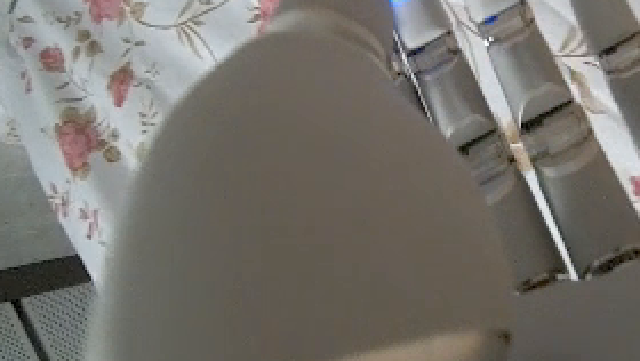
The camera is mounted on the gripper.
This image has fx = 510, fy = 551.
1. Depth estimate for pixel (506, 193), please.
Roughly 12.1 centimetres.
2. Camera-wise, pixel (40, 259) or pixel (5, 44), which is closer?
Pixel (5, 44) is in front.
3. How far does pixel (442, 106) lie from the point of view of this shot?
It's 13.3 centimetres away.
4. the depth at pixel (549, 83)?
That's 11.7 centimetres.
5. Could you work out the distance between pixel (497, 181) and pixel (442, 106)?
Roughly 2.4 centimetres in a straight line.
